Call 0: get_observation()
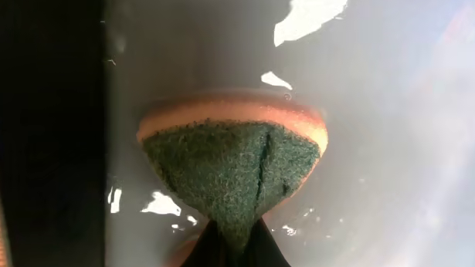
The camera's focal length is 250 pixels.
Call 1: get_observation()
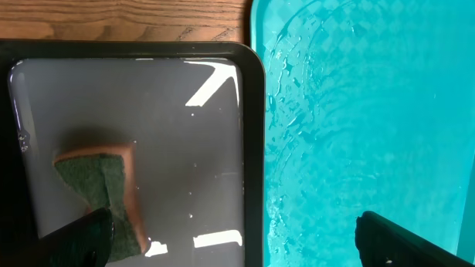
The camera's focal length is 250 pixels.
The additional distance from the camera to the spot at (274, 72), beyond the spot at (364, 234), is 13.2 cm.
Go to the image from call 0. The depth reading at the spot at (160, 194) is 9.5 cm.
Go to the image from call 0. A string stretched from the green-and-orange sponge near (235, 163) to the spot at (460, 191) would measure 9.3 cm.
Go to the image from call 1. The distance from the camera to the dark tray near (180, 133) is 21.2 cm.
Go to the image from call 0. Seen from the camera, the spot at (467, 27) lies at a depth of 7.7 cm.
